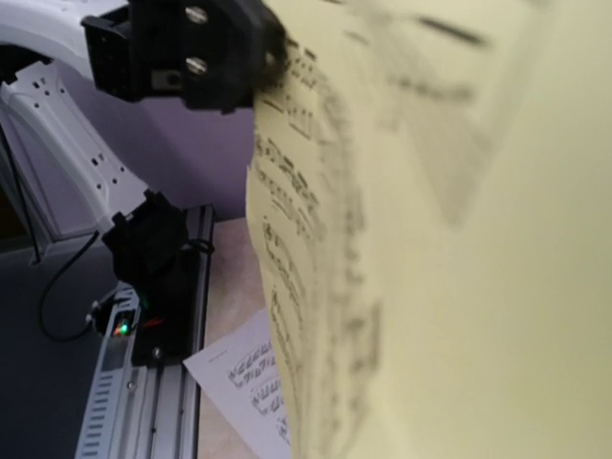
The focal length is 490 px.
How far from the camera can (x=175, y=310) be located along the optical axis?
58.5cm

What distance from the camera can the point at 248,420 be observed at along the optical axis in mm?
462

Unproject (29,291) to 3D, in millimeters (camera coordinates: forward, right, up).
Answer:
(688, -418, -94)

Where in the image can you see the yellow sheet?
(449, 249)

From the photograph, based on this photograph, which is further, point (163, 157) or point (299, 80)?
point (163, 157)

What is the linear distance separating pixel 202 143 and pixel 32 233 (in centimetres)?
30.9

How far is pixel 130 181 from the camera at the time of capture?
0.505m

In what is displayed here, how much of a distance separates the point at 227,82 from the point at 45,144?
0.388 metres

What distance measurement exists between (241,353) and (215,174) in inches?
12.99

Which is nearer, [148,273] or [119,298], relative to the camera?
[148,273]

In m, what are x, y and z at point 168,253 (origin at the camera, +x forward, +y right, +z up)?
(0.525, -0.145, -0.026)

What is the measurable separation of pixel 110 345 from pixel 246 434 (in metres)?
0.226

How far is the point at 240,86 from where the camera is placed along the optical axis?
173 mm

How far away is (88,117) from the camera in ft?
2.288

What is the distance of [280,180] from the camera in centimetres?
17.3

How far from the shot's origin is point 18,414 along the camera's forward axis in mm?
504

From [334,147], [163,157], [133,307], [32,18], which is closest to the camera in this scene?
[334,147]

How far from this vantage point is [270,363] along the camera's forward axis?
51.3 cm
